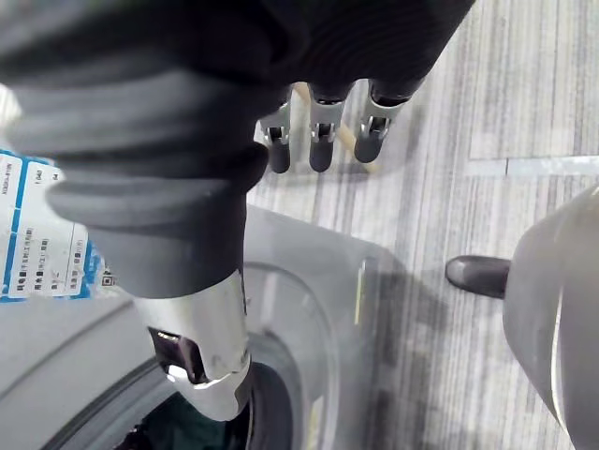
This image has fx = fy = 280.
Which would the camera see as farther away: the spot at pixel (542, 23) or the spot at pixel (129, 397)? The spot at pixel (542, 23)
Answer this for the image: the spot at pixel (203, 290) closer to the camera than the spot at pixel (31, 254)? Yes
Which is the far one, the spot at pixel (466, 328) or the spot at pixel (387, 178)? The spot at pixel (387, 178)
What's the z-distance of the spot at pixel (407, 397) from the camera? 56.1 cm
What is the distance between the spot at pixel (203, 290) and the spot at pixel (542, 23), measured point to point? 80.1 cm
